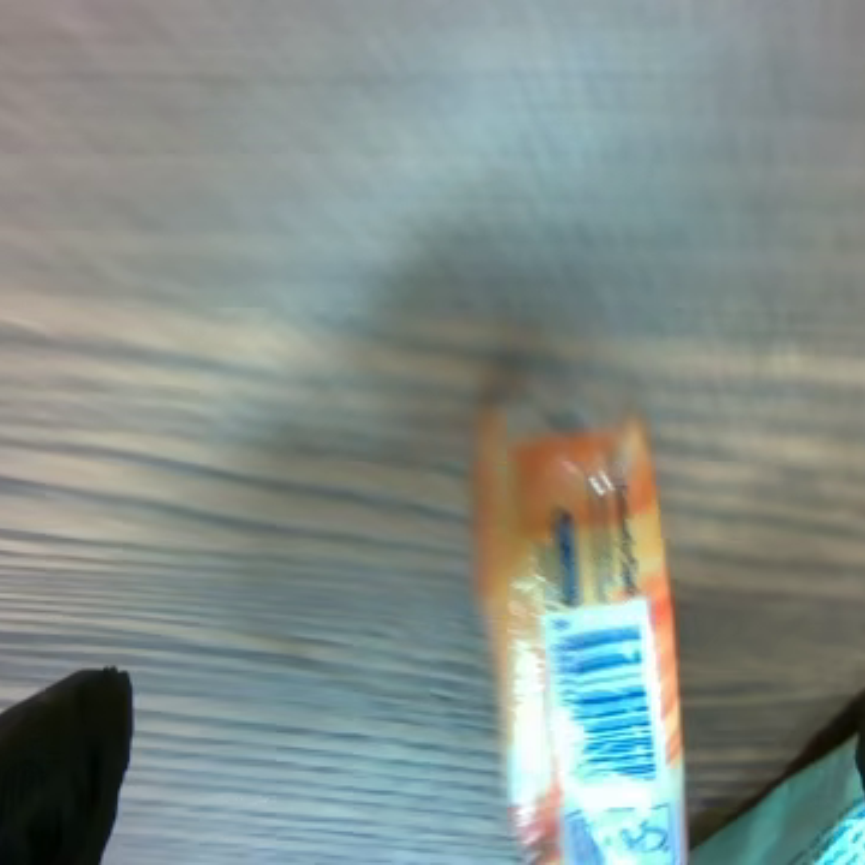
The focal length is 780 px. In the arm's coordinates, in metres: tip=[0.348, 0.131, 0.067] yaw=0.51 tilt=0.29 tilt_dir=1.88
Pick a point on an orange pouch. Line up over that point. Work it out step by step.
Orange pouch: pixel (568, 525)
Spot straight below the gripper: (491, 645)
Offset right in the image ≈ 0.011 m
Offset up in the image ≈ 0.019 m
Image right, in the arm's axes = (cos(yaw), sin(yaw)) = (cos(0.51), sin(0.51)) = (0.873, 0.488)
Image up, in the arm's axes = (-sin(yaw), cos(yaw)) = (-0.488, 0.873)
Move = offset right × image right + offset up × image up = 0.011 × (0.873, 0.488) + 0.019 × (-0.488, 0.873) = (0.000, 0.022) m
Goal = tip + move = (0.348, 0.131) + (0.000, 0.022) = (0.348, 0.153) m
Length of the move = √(0.000² + 0.022²) = 0.022 m
Lined up already (within 0.02 m)? 0.022 ≥ 0.02, so no
